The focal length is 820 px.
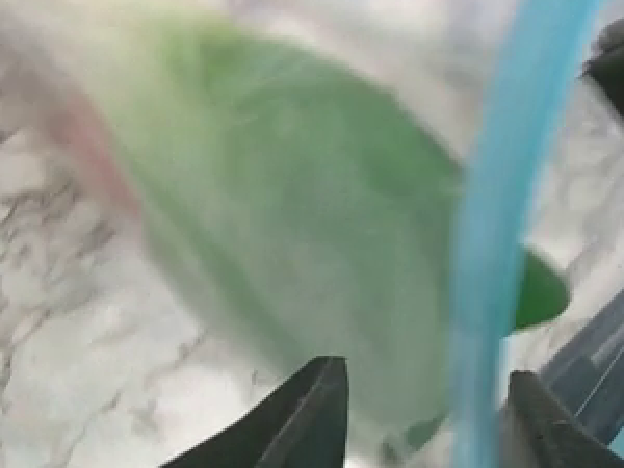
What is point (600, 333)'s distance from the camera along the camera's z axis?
0.570 metres

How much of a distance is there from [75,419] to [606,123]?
15.65 inches

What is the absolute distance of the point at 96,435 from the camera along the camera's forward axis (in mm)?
369

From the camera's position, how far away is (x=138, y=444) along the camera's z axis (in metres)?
0.380

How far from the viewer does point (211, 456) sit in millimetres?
99

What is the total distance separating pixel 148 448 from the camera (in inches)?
15.08

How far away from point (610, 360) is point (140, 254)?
0.369 metres

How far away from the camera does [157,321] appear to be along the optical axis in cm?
38.2

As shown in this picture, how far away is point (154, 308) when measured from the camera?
15.00 inches

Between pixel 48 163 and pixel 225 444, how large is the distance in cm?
27.3

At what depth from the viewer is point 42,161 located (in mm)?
352

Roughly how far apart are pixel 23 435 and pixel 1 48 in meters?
0.154

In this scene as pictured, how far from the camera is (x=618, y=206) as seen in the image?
57.5 centimetres

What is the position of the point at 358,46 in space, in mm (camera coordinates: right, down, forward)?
(26, -98, 436)

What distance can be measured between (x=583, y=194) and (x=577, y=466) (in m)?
0.492

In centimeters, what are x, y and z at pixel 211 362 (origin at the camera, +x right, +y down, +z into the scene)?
(-4.7, 6.2, 39.8)

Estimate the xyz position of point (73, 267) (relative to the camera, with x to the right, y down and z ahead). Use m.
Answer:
(-0.097, 0.015, 0.361)
